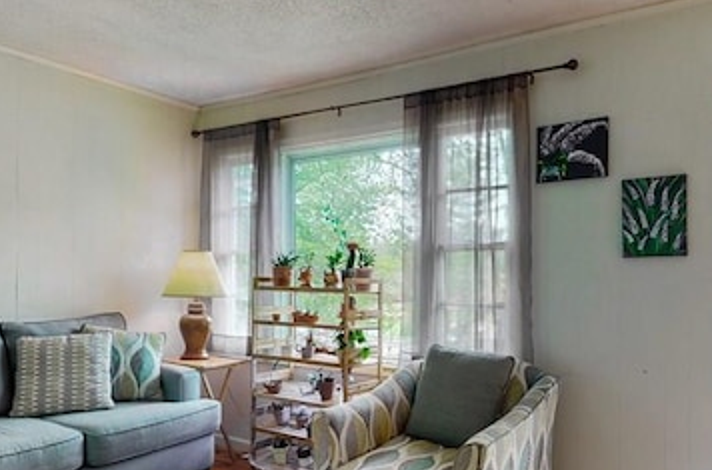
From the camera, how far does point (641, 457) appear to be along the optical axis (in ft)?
9.36

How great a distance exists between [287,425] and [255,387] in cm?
29

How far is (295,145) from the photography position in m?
4.17

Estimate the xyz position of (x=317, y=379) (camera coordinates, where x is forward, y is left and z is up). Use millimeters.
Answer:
(3715, 236, -865)

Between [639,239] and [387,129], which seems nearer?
[639,239]

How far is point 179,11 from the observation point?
9.90 feet

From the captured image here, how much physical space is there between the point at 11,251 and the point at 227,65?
5.34 ft

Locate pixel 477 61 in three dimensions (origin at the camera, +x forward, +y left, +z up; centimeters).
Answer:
(344, -64, 92)

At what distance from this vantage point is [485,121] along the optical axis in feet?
10.9

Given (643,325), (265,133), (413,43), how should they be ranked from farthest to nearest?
(265,133), (413,43), (643,325)

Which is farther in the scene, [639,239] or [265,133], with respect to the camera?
[265,133]

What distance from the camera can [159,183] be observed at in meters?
4.40

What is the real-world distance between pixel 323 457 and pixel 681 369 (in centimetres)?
163

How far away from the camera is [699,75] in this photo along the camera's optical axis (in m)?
2.84

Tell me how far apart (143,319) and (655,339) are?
124 inches

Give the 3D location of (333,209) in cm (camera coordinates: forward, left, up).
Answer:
(411, 15, 16)

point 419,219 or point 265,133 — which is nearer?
point 419,219

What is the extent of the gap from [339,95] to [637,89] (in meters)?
1.72

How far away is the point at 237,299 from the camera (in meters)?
4.45

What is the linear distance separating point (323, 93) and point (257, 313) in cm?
145

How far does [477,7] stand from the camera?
2968mm

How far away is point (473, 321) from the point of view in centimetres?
328

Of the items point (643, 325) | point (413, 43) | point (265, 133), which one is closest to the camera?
point (643, 325)
